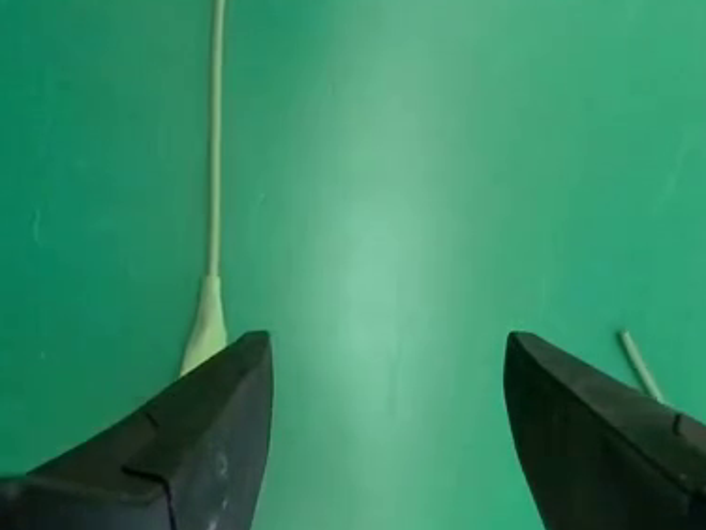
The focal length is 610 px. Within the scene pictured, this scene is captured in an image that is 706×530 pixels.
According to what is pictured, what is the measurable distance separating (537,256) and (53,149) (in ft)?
0.718

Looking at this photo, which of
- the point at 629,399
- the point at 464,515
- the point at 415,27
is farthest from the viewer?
the point at 415,27

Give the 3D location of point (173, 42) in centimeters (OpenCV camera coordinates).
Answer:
(-8.0, -9.9, 26.6)

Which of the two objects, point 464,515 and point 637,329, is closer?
point 464,515

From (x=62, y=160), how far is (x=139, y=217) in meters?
0.040

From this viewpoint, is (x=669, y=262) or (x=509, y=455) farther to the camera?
(x=669, y=262)

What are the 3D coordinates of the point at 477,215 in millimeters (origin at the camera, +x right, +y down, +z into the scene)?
(57, -23, 282)

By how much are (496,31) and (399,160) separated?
3.32 inches

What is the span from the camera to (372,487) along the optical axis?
10.13 inches

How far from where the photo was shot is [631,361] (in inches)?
11.27

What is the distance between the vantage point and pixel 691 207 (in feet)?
0.992

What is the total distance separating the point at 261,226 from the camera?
26.3 cm

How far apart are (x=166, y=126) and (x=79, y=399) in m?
0.119

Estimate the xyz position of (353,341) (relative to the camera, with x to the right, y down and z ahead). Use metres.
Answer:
(0.000, 0.033, 0.264)

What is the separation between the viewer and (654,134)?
0.304m

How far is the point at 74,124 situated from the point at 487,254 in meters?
0.190

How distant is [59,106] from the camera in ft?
0.831

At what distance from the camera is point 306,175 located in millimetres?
269

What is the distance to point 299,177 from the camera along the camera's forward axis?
0.268m

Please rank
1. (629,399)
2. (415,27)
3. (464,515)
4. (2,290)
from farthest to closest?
1. (415,27)
2. (464,515)
3. (2,290)
4. (629,399)

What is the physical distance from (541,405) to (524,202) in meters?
0.209

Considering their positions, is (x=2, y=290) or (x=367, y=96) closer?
(x=2, y=290)

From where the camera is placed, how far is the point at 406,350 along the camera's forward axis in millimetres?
267
